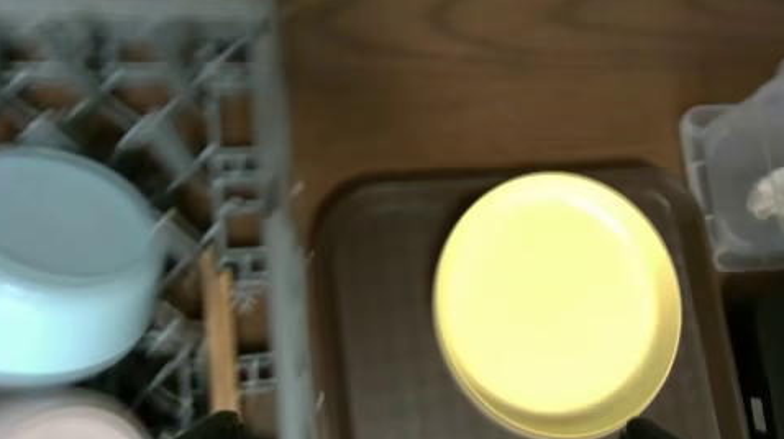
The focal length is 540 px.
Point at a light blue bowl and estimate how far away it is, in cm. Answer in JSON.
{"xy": [27, 269], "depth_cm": 22.3}
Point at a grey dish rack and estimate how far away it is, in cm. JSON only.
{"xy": [274, 203], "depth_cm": 30.1}
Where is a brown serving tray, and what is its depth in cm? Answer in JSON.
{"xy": [373, 366], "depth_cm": 35.5}
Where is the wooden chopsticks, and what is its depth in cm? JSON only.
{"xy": [220, 343], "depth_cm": 32.3}
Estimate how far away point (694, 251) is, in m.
0.422
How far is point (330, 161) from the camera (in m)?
0.377
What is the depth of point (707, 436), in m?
0.400
